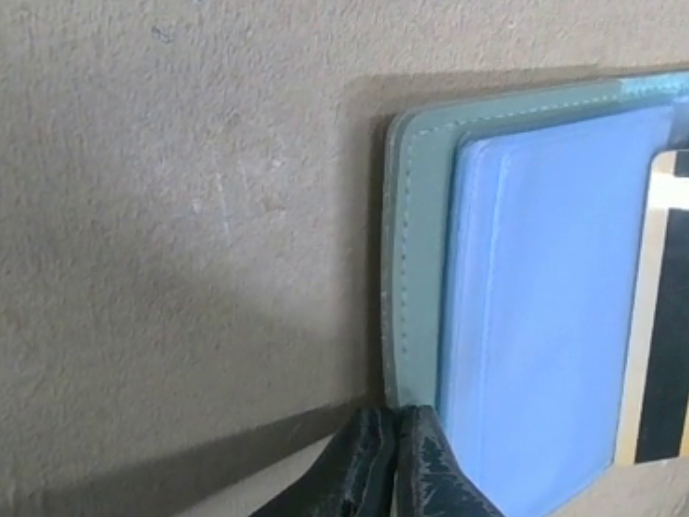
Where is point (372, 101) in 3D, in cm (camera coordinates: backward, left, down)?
(-13.2, -0.5, -2.5)

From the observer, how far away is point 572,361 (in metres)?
0.171

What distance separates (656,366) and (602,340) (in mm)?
21

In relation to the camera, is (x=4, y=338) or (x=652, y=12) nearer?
(x=4, y=338)

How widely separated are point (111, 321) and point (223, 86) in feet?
0.124

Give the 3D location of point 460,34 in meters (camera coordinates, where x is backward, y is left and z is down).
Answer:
(-0.137, -0.020, -0.038)

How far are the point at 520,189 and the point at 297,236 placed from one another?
43mm

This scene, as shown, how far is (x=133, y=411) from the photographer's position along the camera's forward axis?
0.128m

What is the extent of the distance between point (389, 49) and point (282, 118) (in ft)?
0.070

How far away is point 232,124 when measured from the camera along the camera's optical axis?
0.120 meters

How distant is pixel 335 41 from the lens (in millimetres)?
125

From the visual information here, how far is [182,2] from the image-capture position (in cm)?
11.1

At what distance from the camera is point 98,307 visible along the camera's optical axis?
4.70 inches

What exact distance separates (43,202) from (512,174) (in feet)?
0.257

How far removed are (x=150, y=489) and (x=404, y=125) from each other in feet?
0.240

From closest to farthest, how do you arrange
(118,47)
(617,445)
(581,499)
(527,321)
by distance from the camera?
(118,47)
(527,321)
(617,445)
(581,499)

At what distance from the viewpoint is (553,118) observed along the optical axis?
150 millimetres

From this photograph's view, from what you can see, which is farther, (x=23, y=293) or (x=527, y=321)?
(x=527, y=321)

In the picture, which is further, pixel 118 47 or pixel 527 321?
pixel 527 321

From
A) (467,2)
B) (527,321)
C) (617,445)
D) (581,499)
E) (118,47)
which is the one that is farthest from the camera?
(581,499)

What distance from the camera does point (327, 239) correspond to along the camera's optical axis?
0.137 metres

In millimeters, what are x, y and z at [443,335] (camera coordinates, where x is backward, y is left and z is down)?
(-150, -19, 14)

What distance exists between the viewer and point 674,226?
171mm
